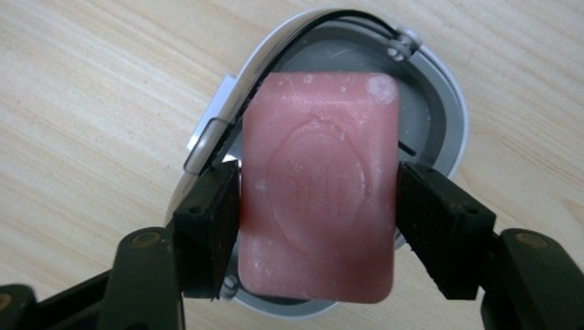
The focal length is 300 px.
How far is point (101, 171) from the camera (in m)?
0.173
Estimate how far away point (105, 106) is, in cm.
16.3
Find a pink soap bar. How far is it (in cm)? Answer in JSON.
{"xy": [318, 168], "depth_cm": 9.0}
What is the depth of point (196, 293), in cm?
7.3
